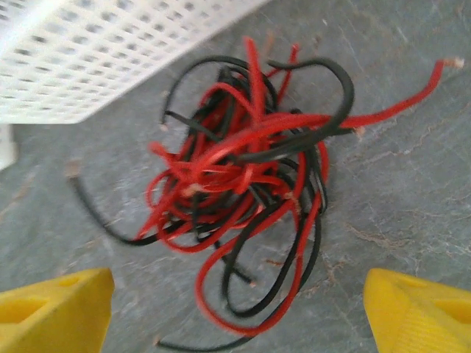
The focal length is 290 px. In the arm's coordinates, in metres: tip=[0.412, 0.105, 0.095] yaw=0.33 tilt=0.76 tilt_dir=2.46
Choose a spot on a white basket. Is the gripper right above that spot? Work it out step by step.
White basket: pixel (72, 54)
Going straight down, the gripper lands at: (292, 261)
Offset right in the image ≈ -0.097 m
Offset up in the image ≈ 0.106 m
Image right, in the arm's axes = (cos(yaw), sin(yaw)) = (cos(0.33), sin(0.33)) = (0.946, 0.324)
Image up, in the arm's axes = (-sin(yaw), cos(yaw)) = (-0.324, 0.946)
Move = offset right · image right + offset up · image up = -0.097 · (0.946, 0.324) + 0.106 · (-0.324, 0.946) = (-0.126, 0.069) m
New position = tip + move = (0.412, 0.105) + (-0.126, 0.069) = (0.286, 0.174) m
Distance to move = √((-0.126)² + 0.069²) = 0.144 m
Lined up (within 0.02 m)? 0.144 ≥ 0.02, so no
